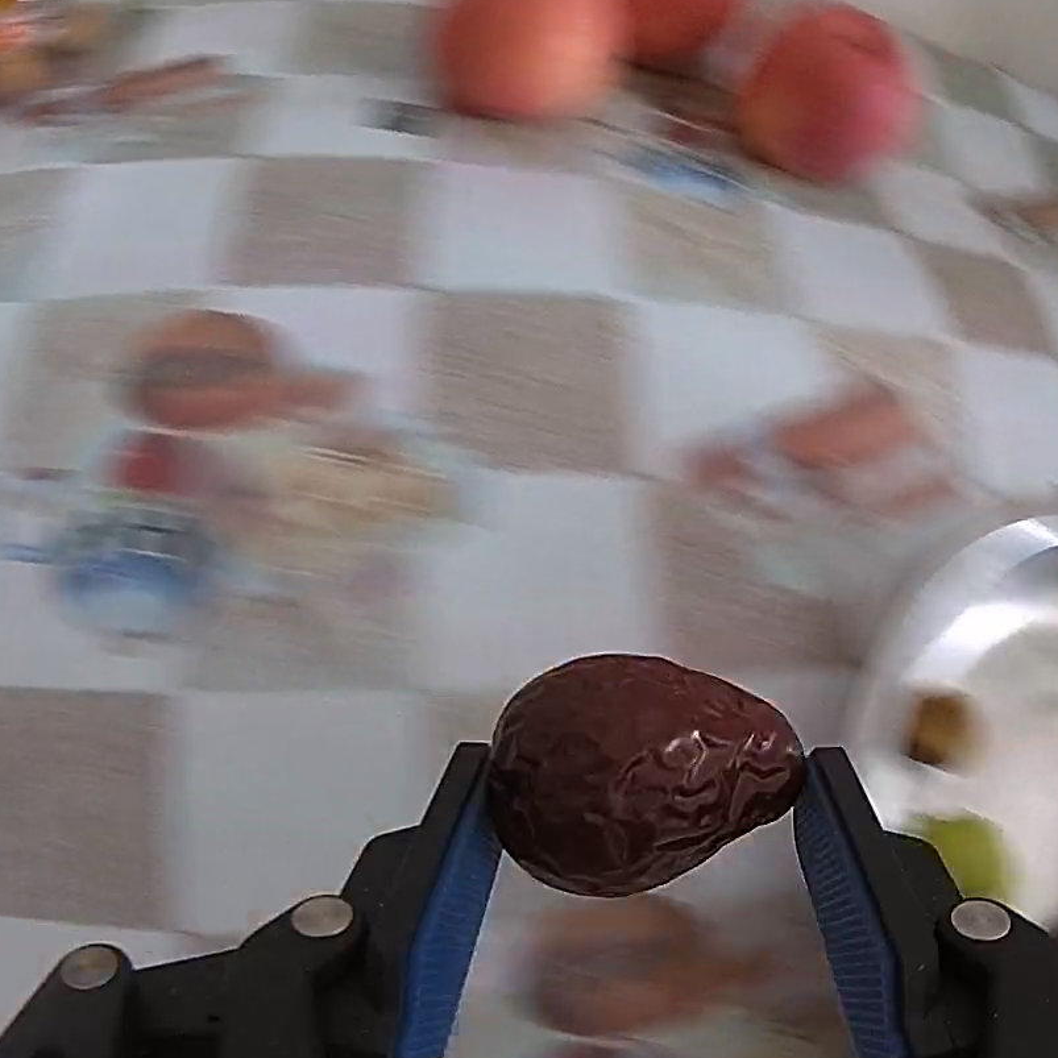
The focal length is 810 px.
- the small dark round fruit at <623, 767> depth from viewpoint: 94 mm
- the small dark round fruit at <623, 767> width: 40 mm
